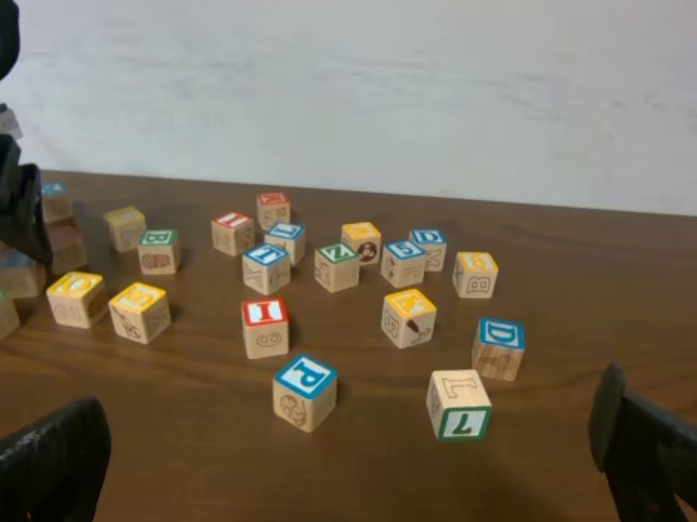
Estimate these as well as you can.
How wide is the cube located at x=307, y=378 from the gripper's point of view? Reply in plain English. The real-world width of the cube located at x=307, y=378 is close to 4.1 cm.
